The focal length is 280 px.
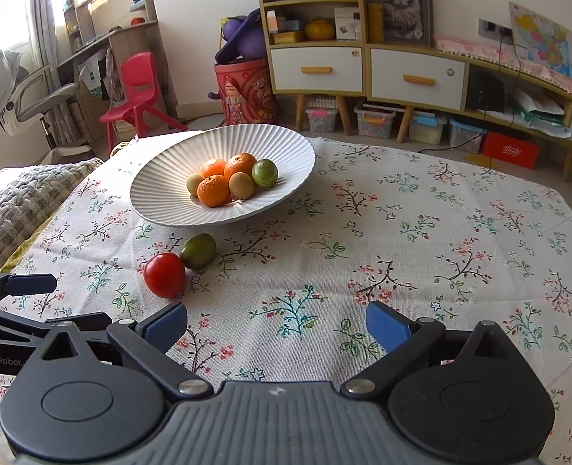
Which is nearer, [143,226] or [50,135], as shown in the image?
[143,226]

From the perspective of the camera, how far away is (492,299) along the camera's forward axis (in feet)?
0.617

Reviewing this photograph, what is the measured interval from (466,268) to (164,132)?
1.609m

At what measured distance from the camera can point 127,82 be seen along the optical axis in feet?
3.953

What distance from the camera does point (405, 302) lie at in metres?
0.199

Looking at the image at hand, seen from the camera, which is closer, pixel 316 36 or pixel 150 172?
pixel 150 172

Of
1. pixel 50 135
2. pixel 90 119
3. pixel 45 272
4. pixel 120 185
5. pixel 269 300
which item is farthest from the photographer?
pixel 90 119

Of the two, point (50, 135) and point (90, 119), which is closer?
point (50, 135)

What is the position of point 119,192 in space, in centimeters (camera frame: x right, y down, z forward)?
(-23.9, -5.9, 35.6)

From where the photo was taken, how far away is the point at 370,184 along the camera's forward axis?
0.317m

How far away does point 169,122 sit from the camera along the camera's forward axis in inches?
50.66

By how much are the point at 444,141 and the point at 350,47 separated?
1.845 ft

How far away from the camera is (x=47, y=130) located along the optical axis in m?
1.204

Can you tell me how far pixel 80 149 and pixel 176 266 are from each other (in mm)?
1758

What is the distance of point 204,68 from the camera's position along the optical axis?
4.481ft

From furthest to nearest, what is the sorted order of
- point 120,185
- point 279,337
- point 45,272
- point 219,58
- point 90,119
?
point 90,119
point 219,58
point 120,185
point 45,272
point 279,337

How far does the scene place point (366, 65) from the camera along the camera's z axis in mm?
886

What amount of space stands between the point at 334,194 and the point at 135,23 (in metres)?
1.800

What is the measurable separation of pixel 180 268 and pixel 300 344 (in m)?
0.113

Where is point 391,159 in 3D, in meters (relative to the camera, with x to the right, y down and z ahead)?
(0.145, -0.100, 0.360)

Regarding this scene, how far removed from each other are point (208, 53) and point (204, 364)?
1.593 metres

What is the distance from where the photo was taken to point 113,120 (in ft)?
3.566

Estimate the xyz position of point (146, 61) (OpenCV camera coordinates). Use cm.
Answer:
(-67.7, -84.4, 108.5)
